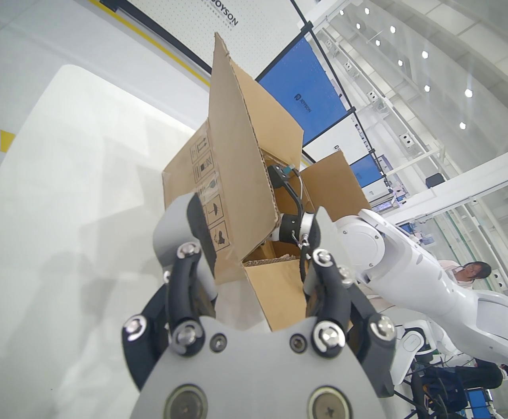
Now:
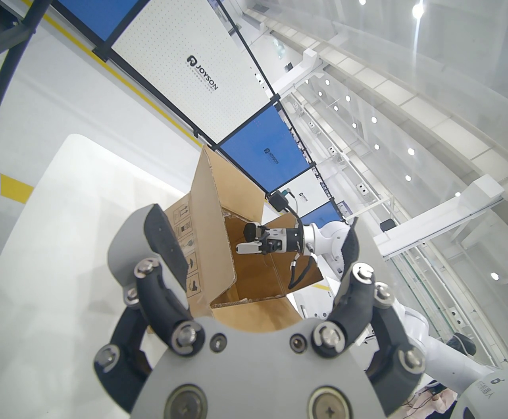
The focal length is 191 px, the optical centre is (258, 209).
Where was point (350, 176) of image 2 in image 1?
[393, 125]
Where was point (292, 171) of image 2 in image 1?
[327, 121]
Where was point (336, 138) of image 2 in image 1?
[377, 80]
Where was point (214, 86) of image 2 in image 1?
[234, 21]
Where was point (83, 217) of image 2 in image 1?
[83, 159]
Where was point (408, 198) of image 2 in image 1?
[461, 150]
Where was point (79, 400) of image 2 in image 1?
[91, 370]
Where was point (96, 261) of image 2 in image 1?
[102, 210]
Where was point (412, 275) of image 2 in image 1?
[455, 235]
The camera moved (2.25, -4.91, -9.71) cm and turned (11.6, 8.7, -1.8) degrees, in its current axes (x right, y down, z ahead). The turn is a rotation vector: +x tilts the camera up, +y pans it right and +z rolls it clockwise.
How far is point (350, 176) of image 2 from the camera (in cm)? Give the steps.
In image 1: (393, 125)
Lens distortion: small
With the camera's turn undone = (393, 125) rotated by (-11.6, -8.7, 1.8) degrees = (349, 176)
Parallax in x = 349 − 350 = -1 px, too small to triangulate
Depth ≈ 644.1 cm
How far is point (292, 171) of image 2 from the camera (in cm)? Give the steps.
In image 1: (327, 121)
Lens distortion: small
With the camera's turn undone = (327, 121) rotated by (-11.6, -8.7, 1.8) degrees = (294, 168)
Parallax in y = 168 − 171 = -3 px, too small to triangulate
Depth ≈ 335.5 cm
